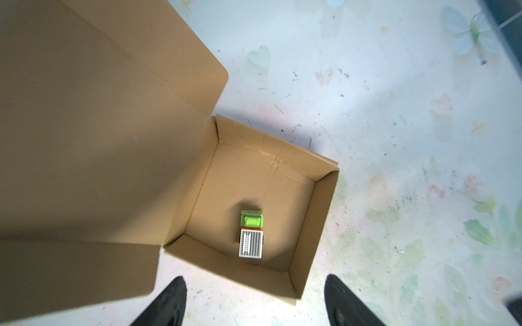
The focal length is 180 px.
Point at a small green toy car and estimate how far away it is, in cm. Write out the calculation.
Pixel: (251, 216)
Opposite edges: (240, 218), (263, 220)
Size in pixels = sqrt((263 - 240)**2 + (220 - 218)**2) = 23 px
Physical size ~ 2.8 cm
Depth = focal length * physical size / size in pixels = 180 * 2.8 / 23 = 21.9 cm
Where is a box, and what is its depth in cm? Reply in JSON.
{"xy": [129, 174], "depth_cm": 15.9}
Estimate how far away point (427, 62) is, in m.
0.30
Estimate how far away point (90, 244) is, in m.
0.15
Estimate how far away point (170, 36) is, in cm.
14.1
